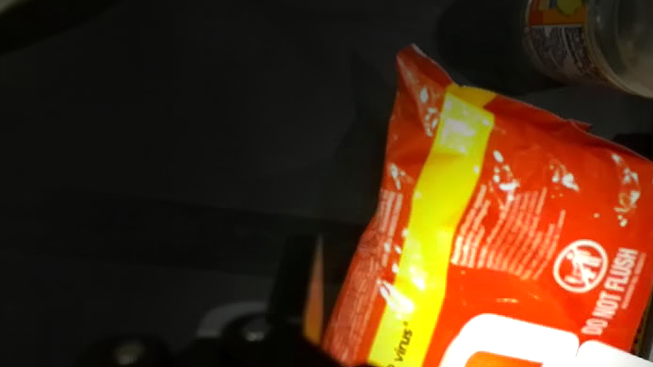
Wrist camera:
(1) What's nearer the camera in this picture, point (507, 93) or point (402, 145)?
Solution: The nearer one is point (402, 145).
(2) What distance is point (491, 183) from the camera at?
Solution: 26.8 cm from the camera.
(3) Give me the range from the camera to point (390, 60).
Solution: About 31.4 cm.
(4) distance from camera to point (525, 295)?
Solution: It's about 27.7 cm away.
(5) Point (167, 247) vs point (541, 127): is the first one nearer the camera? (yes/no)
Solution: no
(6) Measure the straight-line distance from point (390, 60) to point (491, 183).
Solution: Close to 8.1 cm.
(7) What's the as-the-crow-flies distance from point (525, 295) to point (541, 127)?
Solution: Estimated: 6.9 cm.
